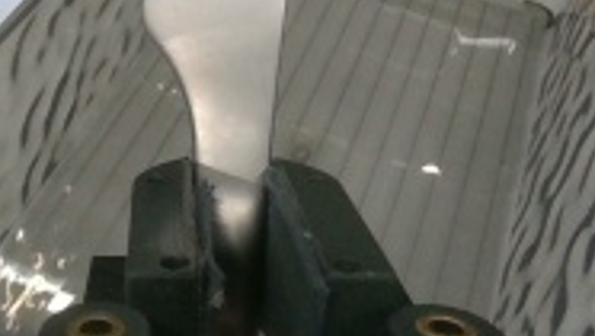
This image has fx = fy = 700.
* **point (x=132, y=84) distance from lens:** 10.2 inches.
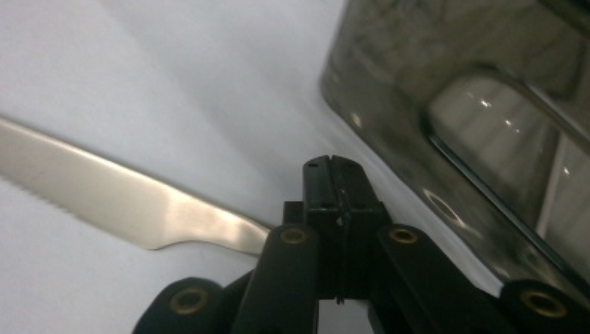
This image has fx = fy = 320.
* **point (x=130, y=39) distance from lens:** 4.7 inches.
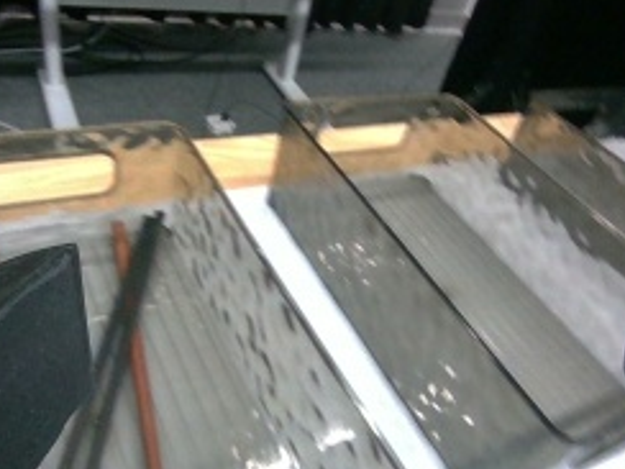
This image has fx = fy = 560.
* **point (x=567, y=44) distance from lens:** 55.7 inches.
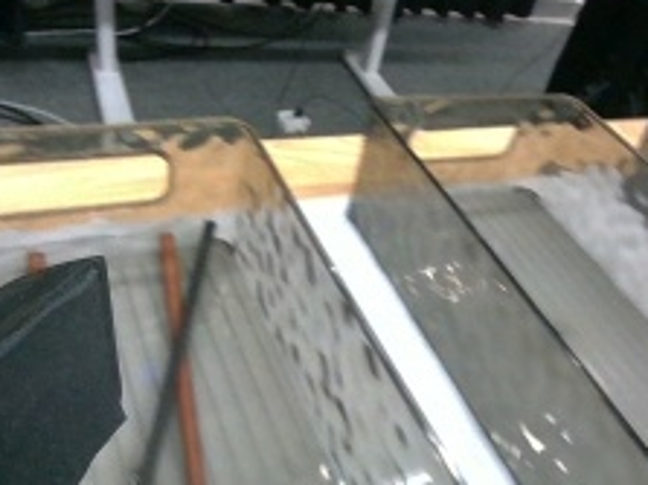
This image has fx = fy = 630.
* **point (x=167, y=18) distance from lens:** 75.6 inches.
